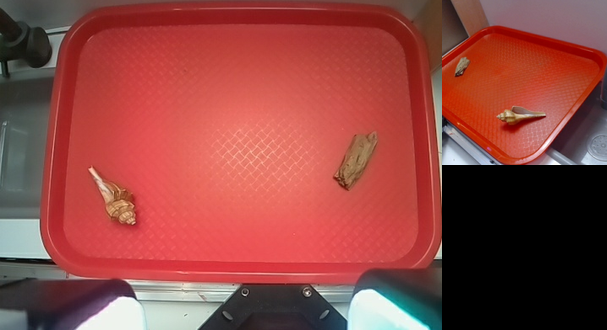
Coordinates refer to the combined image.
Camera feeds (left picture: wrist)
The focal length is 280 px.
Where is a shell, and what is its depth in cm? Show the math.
Pixel: (113, 198)
Edge pixels: (103, 199), (126, 189)
Apparent size = √((126 − 103)² + (199 − 189)²) = 25 px
True size ≈ 2.5 cm
Distance from the camera = focal length × true size ÷ apparent size = 280 × 2.5 ÷ 25 = 28.0 cm
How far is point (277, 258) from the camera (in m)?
0.284
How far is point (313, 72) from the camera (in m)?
0.301
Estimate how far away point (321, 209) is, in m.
0.287
